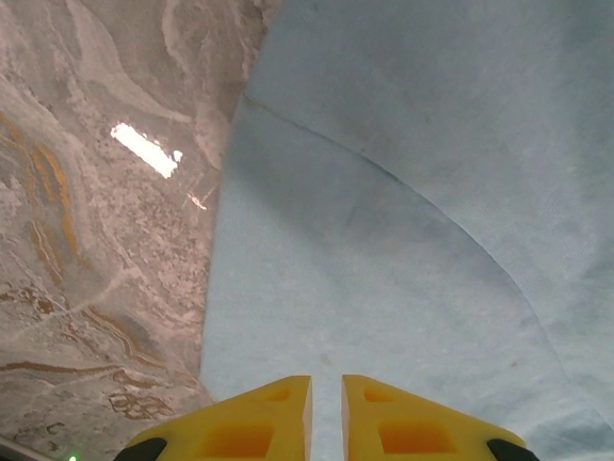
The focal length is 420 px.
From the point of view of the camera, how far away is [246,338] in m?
0.15

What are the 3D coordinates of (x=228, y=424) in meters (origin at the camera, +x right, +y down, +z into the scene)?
(-0.013, 0.033, 0.070)

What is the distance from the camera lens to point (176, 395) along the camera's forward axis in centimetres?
16.3

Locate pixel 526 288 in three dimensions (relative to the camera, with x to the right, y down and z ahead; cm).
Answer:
(7.6, 2.0, 14.1)

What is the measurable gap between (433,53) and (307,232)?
6.1 cm

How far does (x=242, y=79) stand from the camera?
0.11 meters

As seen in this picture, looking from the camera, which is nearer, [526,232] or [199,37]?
[199,37]

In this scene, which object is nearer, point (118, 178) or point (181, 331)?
point (118, 178)

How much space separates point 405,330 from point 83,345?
116 mm

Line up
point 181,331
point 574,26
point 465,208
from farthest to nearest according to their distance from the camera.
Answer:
point 181,331 > point 465,208 > point 574,26

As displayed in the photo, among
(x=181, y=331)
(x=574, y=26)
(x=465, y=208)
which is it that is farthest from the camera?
(x=181, y=331)

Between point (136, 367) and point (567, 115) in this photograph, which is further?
point (136, 367)

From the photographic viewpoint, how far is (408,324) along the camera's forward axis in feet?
0.48

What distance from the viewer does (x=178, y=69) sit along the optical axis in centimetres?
10.8

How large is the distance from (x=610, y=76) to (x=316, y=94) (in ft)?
0.26

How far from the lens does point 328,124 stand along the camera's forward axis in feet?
0.38

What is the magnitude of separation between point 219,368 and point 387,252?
0.253 feet

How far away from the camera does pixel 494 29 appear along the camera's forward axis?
10.4 cm

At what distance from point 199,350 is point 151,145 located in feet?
0.25

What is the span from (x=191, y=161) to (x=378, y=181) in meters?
0.05

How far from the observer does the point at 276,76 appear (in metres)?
0.11

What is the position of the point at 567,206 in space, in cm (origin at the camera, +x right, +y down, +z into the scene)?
(8.1, -0.7, 12.6)

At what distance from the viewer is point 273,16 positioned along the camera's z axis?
10.3 centimetres
